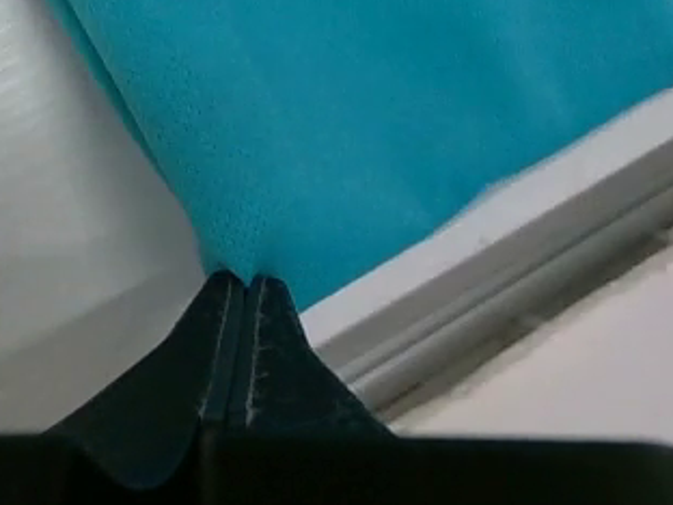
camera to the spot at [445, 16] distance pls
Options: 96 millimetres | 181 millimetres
181 millimetres
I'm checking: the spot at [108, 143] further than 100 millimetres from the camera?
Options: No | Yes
Yes
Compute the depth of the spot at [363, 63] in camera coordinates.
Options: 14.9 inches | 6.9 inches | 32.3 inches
6.9 inches
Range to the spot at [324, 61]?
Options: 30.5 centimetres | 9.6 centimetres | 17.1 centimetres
17.1 centimetres
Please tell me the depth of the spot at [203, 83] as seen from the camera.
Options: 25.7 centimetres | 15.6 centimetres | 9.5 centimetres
15.6 centimetres
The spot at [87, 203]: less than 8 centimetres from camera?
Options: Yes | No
No
